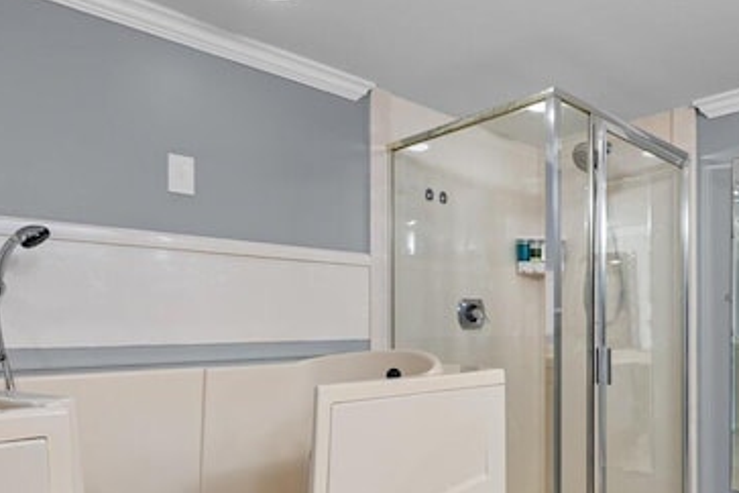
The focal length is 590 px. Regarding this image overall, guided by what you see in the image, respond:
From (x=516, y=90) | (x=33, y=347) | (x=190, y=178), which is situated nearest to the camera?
(x=33, y=347)

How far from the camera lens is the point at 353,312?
233 cm

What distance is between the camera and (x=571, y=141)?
2.02m

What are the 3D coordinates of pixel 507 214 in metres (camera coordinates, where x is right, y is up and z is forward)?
(0.56, 0.12, 2.30)

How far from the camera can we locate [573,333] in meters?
1.96

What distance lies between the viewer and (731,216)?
2.34 meters

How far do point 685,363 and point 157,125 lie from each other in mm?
2266

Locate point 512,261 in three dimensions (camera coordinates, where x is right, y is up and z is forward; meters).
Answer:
(0.57, -0.06, 2.28)

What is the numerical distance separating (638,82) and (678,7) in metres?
0.57

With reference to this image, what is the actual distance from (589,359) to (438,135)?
3.52ft

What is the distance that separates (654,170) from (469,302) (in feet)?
3.23

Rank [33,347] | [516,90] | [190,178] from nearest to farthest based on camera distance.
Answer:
[33,347]
[190,178]
[516,90]

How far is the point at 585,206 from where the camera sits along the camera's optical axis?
2.06 meters

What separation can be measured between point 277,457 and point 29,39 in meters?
1.40

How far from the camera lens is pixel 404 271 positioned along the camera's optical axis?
2.46 m

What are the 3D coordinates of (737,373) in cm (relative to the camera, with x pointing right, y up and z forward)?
(158, -54, 224)

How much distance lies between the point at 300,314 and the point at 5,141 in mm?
958

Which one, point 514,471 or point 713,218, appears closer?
point 514,471

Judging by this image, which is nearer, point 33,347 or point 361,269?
point 33,347

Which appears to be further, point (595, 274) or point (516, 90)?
point (516, 90)

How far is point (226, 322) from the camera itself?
2.04m

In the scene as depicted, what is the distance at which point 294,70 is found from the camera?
2.31 meters

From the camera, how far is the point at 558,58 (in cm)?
215
